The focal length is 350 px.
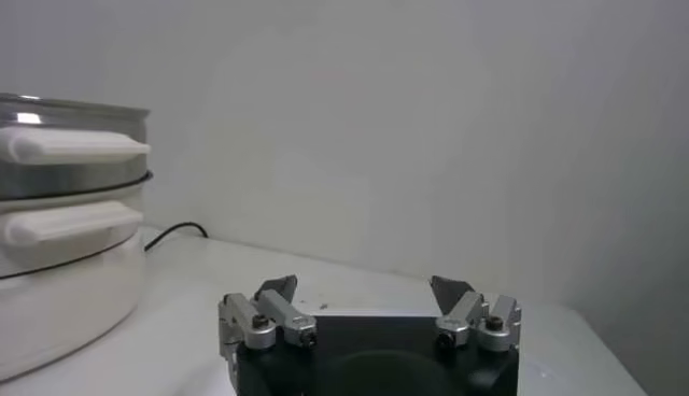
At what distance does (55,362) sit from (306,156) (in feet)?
1.30

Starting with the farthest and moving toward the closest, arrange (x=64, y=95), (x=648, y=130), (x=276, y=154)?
1. (x=64, y=95)
2. (x=276, y=154)
3. (x=648, y=130)

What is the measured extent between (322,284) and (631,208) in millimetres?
440

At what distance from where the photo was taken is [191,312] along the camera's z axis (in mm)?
402

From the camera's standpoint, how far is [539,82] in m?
0.48

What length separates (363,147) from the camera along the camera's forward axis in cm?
55.8

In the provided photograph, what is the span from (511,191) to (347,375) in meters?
0.46

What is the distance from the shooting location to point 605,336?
0.52m

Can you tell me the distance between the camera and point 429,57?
511 mm

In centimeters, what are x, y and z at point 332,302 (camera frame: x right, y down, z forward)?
(-2.1, 13.4, 45.8)

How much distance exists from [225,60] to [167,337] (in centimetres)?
45.1

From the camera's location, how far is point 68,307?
0.29 meters

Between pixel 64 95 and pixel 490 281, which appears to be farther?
pixel 64 95

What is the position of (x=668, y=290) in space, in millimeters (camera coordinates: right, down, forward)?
(444, 126, 486)

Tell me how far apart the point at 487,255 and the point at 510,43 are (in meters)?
0.30

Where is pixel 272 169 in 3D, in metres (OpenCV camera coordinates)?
(-0.129, -0.051, 0.604)

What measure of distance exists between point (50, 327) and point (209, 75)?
0.46 m

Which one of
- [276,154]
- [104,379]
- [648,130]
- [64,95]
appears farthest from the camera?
[64,95]

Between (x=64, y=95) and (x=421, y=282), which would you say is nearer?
(x=421, y=282)

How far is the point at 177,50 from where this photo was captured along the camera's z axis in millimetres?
622

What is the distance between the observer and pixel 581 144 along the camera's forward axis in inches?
18.82

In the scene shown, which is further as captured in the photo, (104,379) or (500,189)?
(500,189)

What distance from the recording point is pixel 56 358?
0.30 meters
